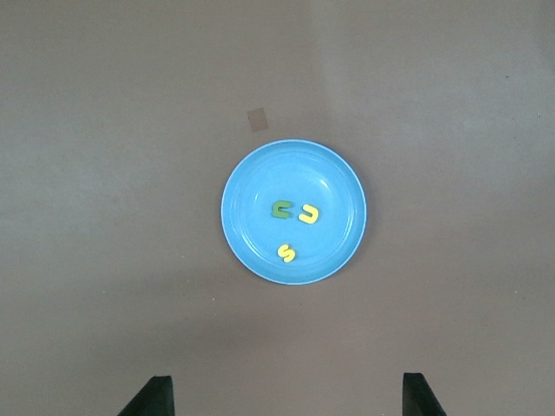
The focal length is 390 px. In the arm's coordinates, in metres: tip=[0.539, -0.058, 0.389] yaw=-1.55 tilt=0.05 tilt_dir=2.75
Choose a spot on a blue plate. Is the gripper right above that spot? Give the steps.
Blue plate: at (297, 171)
Going straight down, the gripper lands at: (314, 242)
Gap right in the picture ≈ -0.021 m
Gap up in the picture ≈ 0.099 m
Picture right, in the arm's axes = (cos(yaw), sin(yaw)) = (cos(-1.55), sin(-1.55)) = (0.021, -1.000)
Picture up, in the arm's axes = (-sin(yaw), cos(yaw)) = (1.000, 0.021)
Move = gap right × picture right + gap up × picture up = -0.021 × (0.021, -1.000) + 0.099 × (1.000, 0.021) = (0.099, 0.023) m
Target = tip + move = (0.539, -0.058) + (0.099, 0.023) = (0.638, -0.035) m
Distance to move = √(0.099² + 0.023²) = 0.102 m
Lined up (within 0.02 m)? 0.102 ≥ 0.02, so no
